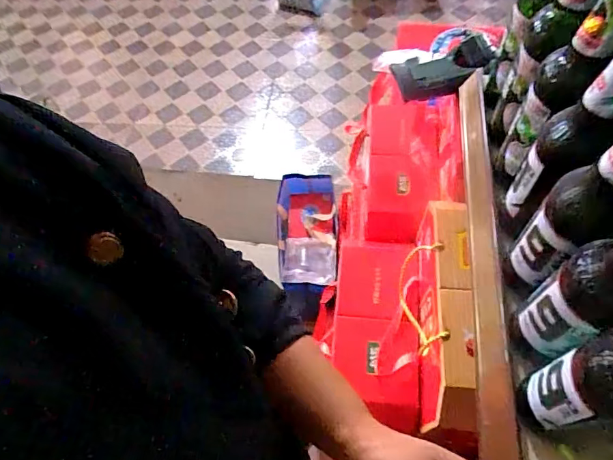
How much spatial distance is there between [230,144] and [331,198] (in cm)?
76.6

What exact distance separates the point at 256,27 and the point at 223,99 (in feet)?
1.871

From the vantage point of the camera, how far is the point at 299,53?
7.512 ft

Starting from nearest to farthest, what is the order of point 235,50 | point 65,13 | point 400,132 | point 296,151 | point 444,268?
1. point 444,268
2. point 65,13
3. point 400,132
4. point 296,151
5. point 235,50

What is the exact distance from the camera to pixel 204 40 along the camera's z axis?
247.4 centimetres

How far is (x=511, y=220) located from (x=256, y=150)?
158.2 cm

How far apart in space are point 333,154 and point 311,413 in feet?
5.093

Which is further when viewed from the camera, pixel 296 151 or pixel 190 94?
pixel 190 94

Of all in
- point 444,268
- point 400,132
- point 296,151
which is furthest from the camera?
point 296,151

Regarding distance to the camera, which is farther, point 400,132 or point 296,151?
point 296,151

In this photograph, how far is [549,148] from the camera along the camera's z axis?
412 mm

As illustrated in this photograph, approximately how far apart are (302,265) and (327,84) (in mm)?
1135

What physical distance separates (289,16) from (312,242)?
177.0 cm

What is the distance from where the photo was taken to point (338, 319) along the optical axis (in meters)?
0.764

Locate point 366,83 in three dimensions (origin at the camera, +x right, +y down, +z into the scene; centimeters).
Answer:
(27.0, -66.2, 197.8)

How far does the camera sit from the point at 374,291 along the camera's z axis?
777mm

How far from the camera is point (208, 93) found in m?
2.248

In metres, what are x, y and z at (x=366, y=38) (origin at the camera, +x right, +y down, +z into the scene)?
(0.309, -0.990, 2.262)

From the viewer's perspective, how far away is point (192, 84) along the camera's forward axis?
2.345m

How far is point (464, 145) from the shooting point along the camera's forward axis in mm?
681

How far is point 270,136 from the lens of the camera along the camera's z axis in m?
2.002

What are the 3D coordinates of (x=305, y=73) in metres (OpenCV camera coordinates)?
(-0.005, -0.751, 2.097)

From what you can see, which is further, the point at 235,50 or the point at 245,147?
the point at 235,50
